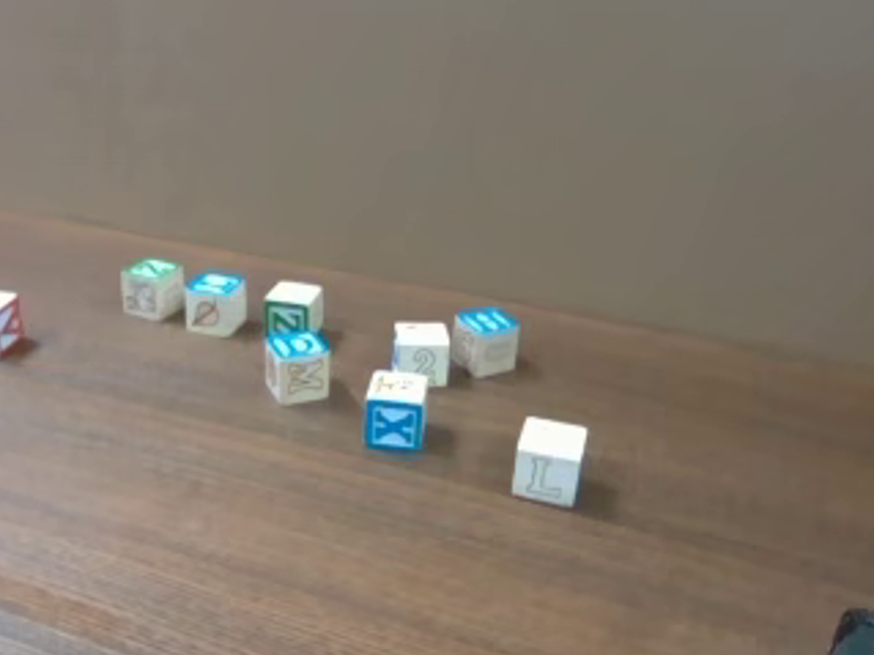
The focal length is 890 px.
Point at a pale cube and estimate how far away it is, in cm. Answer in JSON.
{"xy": [420, 338], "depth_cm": 52.4}
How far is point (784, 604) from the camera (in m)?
0.374
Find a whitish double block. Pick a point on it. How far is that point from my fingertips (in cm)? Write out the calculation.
Where the fingertips would meet: pixel (395, 652), depth ≈ 9.5 cm
Whitish double block: pixel (300, 354), depth ≈ 49.2 cm
Forward = object depth − fingertip depth = 49.2 − 9.5 = 39.7 cm
Right of the fingertips ≈ -5.3 cm
Down from the fingertips ≈ -1.9 cm
Total distance = √(forward² + right² + down²) = √(39.7² + (-5.3)² + (-1.9)²) = 40.1 cm
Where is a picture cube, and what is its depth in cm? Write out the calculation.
Location: (549, 450)
Edges: (541, 500), (555, 424)
Apparent span = √((555 − 541)² + (500 − 424)²) = 77 px
Real span ≈ 3.7 cm
Depth = focal length × real span / apparent span = 890 × 3.7 / 77 = 42.8 cm
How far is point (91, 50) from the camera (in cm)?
68.4
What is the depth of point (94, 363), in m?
0.533
